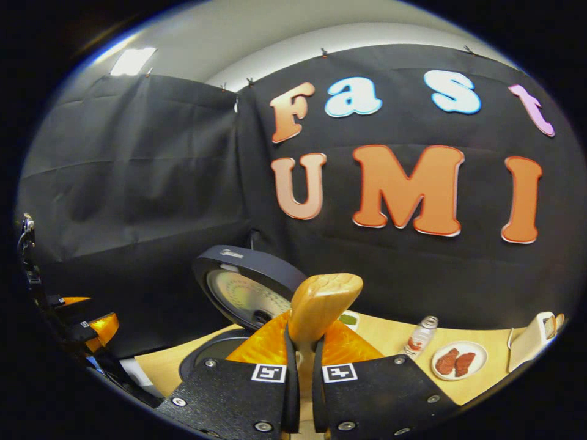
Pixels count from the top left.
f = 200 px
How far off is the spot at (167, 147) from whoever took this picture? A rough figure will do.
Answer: 78 centimeters from the camera.
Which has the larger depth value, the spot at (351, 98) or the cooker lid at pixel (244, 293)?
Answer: It's the spot at (351, 98).
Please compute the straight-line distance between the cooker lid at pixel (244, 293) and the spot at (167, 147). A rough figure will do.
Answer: Roughly 93 centimeters in a straight line.
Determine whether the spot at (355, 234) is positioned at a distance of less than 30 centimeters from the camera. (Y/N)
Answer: N
